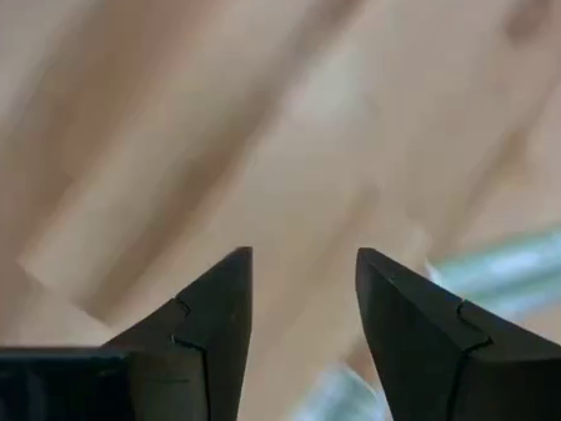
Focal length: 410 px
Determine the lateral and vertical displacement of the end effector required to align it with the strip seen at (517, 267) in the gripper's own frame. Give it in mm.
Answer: right by 107 millimetres; down by 39 millimetres
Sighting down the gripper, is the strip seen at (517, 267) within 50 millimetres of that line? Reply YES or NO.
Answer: NO
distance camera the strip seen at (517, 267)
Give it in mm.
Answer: 188 millimetres
